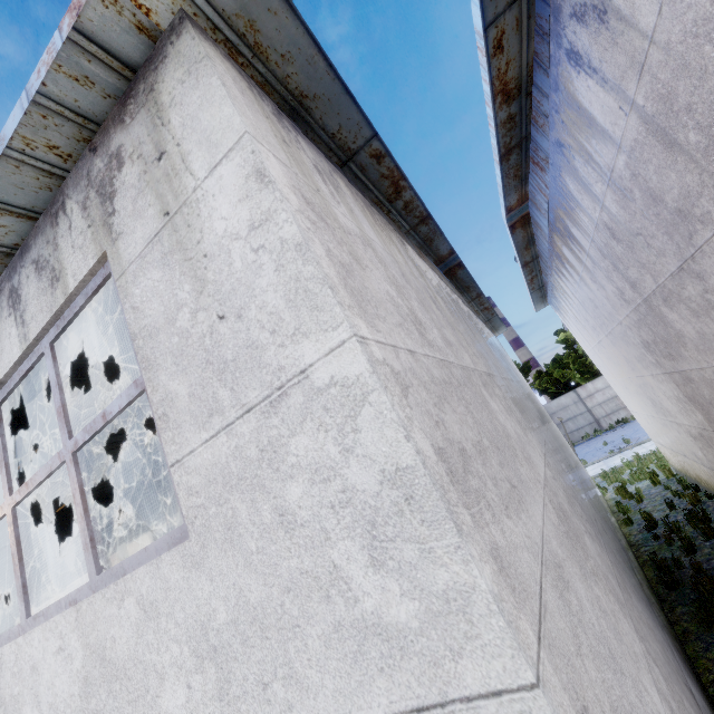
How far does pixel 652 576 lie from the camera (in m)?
8.31

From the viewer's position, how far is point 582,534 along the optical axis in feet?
12.5

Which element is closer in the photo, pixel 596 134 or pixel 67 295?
pixel 67 295

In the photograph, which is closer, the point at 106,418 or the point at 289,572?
the point at 289,572

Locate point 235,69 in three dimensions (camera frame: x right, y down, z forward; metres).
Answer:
(-0.91, -2.17, 2.70)

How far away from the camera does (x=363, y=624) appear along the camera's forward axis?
145 cm

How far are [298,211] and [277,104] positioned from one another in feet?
7.02

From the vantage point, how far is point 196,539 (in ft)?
6.32

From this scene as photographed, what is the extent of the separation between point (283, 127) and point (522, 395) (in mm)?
7753

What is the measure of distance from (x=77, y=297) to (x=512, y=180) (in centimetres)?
762

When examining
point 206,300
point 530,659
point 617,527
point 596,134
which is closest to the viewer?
point 530,659

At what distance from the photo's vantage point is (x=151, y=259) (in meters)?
2.33

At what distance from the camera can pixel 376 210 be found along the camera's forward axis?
5191 mm

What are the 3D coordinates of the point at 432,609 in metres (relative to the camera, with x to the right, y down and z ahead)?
(0.28, 0.94, 1.32)

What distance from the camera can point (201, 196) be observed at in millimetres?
2139

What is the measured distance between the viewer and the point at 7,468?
10.6ft

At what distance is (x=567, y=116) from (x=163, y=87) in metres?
4.79

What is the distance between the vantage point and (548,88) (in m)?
4.63

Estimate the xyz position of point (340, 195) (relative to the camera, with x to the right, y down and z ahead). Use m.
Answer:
(-0.15, -1.52, 3.36)

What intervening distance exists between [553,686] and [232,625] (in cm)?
141

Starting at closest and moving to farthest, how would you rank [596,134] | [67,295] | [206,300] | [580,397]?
[206,300], [67,295], [596,134], [580,397]

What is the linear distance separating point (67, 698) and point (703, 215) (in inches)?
258
